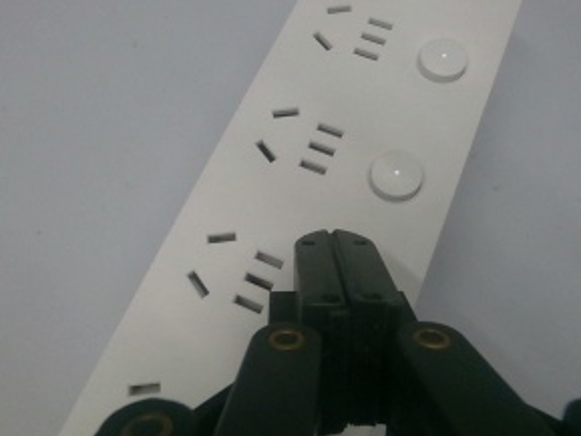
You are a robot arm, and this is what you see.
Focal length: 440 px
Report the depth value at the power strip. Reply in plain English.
Roughly 12.3 cm.
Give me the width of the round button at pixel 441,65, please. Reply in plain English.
1.4 cm, roughly.
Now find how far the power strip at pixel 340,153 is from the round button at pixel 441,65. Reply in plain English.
Looks like 4.2 cm.
